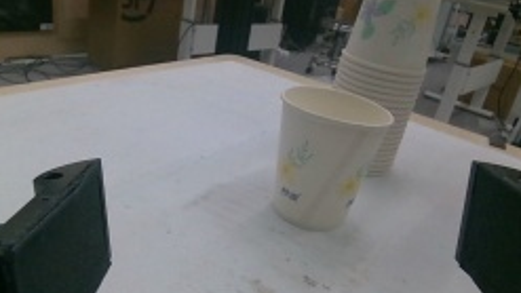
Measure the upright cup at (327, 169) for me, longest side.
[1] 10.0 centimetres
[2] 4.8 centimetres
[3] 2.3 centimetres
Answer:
1
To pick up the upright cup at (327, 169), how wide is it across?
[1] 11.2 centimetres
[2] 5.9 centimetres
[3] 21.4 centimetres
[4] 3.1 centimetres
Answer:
2
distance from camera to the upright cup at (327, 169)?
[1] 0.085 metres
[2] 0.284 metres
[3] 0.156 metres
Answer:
2
